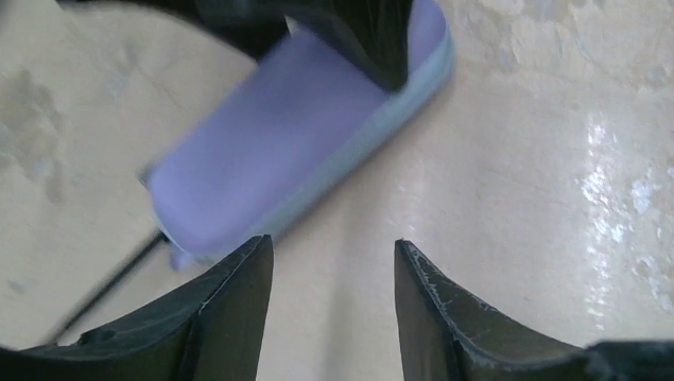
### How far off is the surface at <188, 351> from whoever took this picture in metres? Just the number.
0.075

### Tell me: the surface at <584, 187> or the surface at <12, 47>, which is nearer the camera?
surface at <584, 187>

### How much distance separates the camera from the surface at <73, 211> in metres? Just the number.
0.292

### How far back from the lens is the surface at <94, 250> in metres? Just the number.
0.281

